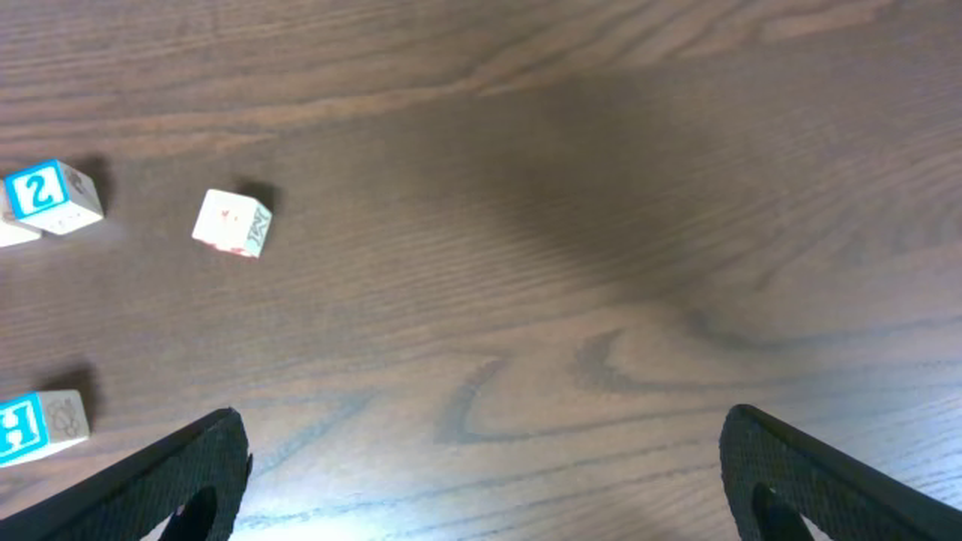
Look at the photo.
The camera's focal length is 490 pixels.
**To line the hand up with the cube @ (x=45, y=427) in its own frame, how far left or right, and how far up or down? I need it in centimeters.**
To line the gripper up with the cube @ (x=45, y=427) in its own frame, it should move 22.6 centimeters to the left and 10.9 centimeters down.

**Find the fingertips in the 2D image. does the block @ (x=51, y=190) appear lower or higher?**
The block @ (x=51, y=190) is higher in the 2D image.

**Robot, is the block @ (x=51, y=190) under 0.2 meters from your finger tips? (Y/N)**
N

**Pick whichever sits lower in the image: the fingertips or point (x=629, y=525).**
In the image, point (x=629, y=525) appears lower than the fingertips.

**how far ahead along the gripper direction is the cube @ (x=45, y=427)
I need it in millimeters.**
Estimated 122 millimeters.

